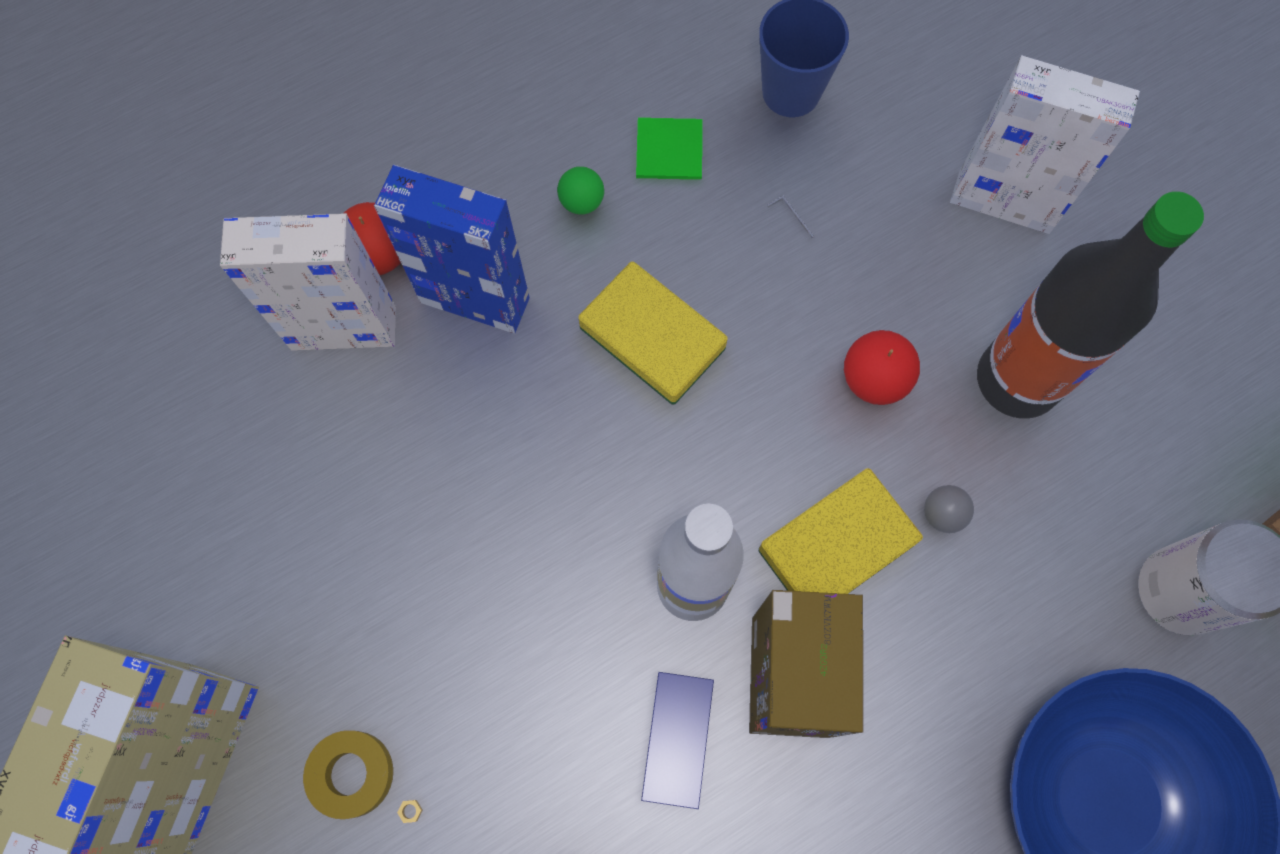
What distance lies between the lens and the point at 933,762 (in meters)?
0.88

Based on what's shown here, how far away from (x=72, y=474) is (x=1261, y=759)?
97.2 cm

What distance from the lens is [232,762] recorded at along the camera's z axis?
87.6 centimetres

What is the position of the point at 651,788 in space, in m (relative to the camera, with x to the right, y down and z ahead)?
(0.009, 0.276, 0.844)

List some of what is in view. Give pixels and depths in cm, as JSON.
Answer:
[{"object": "sponge", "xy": [652, 332], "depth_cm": 95.5}, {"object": "box", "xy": [678, 740], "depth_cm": 85.4}]

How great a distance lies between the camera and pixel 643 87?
1.06 metres

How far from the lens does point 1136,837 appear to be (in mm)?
854

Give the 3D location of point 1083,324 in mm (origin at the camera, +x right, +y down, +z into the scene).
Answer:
(312, -72, 778)

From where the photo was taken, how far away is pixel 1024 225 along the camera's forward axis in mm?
1011

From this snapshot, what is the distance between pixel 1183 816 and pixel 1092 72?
67.4cm

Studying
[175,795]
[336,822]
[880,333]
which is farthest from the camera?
[880,333]

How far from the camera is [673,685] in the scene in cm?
86.6

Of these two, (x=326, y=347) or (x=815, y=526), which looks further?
(x=326, y=347)

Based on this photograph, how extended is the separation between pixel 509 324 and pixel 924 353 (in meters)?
0.37

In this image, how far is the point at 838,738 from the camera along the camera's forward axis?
0.88 meters

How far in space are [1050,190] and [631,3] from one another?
441mm

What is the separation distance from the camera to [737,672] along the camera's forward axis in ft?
2.94

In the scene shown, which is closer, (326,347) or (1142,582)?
(1142,582)
